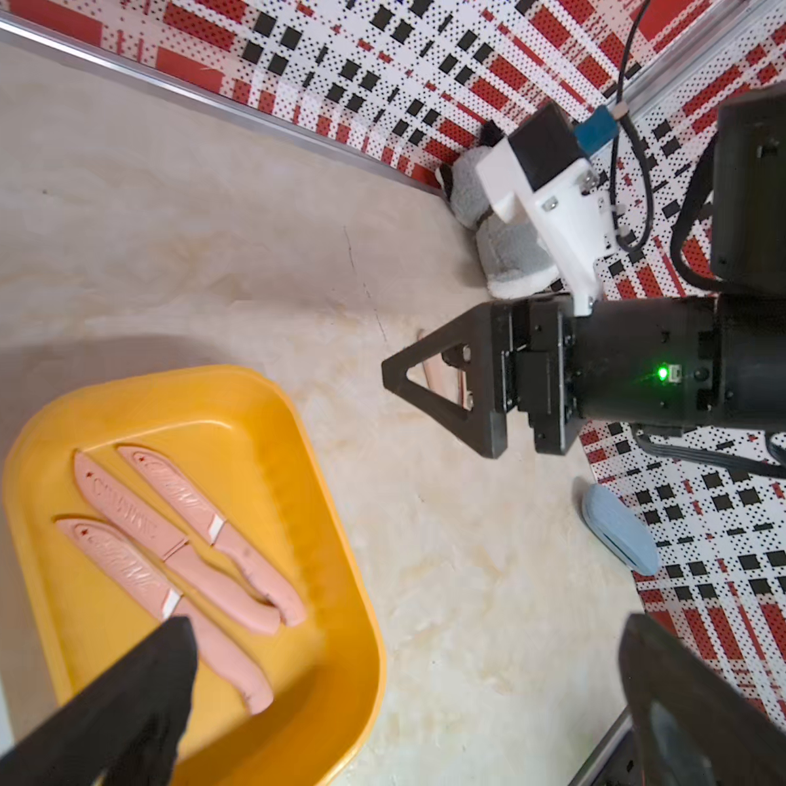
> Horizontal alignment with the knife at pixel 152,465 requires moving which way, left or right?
left
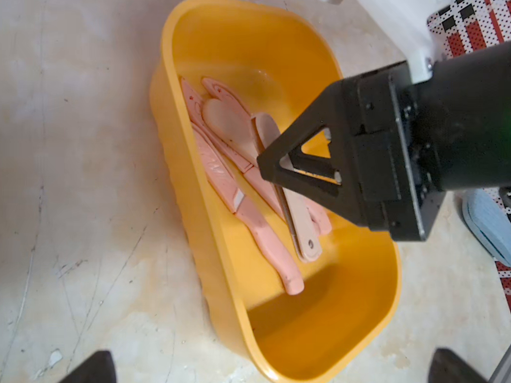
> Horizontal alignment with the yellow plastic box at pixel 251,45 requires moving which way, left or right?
left
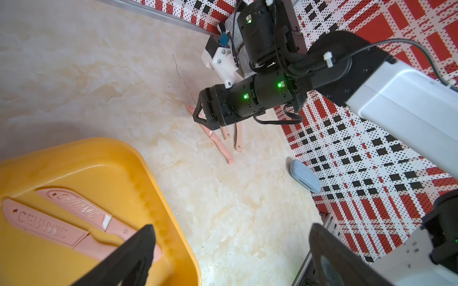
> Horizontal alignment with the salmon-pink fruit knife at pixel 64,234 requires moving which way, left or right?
left
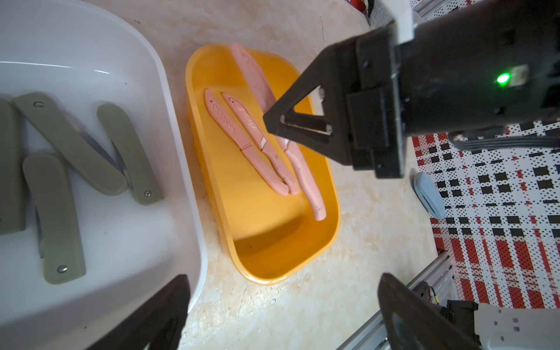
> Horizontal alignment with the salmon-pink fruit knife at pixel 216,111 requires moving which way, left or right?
left
